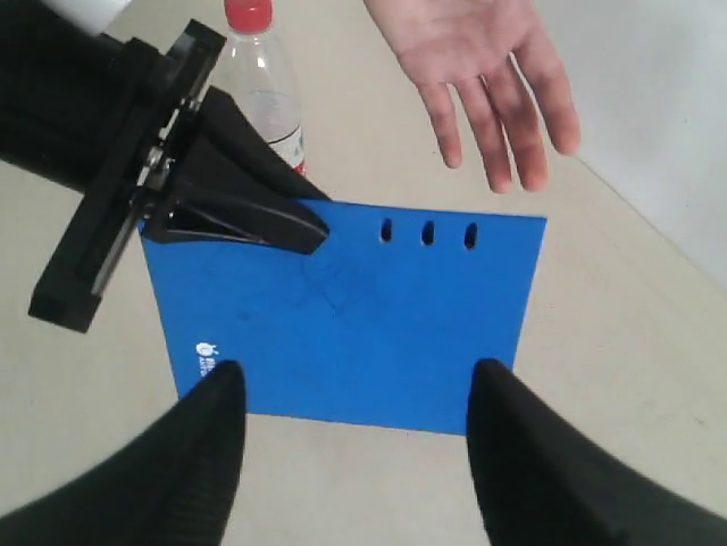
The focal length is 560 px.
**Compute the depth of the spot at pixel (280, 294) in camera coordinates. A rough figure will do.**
10 inches.

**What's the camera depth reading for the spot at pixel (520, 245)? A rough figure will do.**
9 inches.

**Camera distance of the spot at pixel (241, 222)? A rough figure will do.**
8 inches.

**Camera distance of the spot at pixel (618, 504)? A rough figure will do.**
3 inches.

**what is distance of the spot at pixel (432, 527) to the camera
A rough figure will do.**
16 inches.

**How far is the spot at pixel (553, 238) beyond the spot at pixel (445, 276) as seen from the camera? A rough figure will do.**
13 inches.

